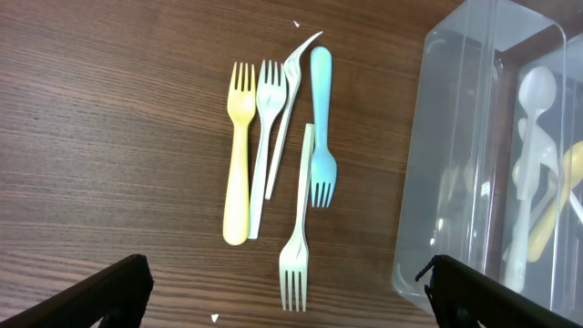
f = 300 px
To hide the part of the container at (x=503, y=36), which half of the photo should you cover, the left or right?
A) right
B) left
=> A
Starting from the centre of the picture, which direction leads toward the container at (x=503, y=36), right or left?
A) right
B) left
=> A
